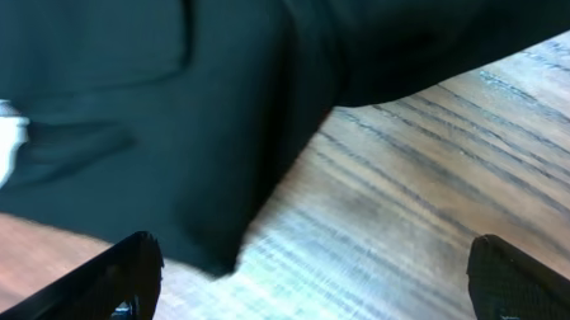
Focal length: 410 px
(1) Is the garment at pixel (180, 10) less than 20cm from the gripper's fingertips?
Solution: yes
